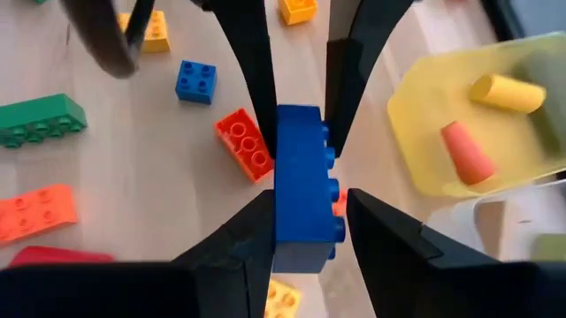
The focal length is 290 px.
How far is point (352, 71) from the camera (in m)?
0.11
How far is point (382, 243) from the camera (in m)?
0.08
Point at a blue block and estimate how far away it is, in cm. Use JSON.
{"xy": [309, 229], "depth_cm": 9.0}
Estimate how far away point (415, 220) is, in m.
0.08
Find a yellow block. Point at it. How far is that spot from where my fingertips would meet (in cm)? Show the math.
Where the fingertips would meet: pixel (310, 208), depth ≈ 10.9 cm
Yellow block: pixel (498, 91), depth ≈ 30.2 cm
Ahead = object depth - fingertip depth = 30.2 - 10.9 = 19.3 cm
Right of the fingertips ≈ 21.8 cm
Down from the fingertips ≈ -9.1 cm
Distance = sqrt(ahead^2 + right^2 + down^2) = sqrt(19.3^2 + 21.8^2 + (-9.1)^2) = 30.5 cm
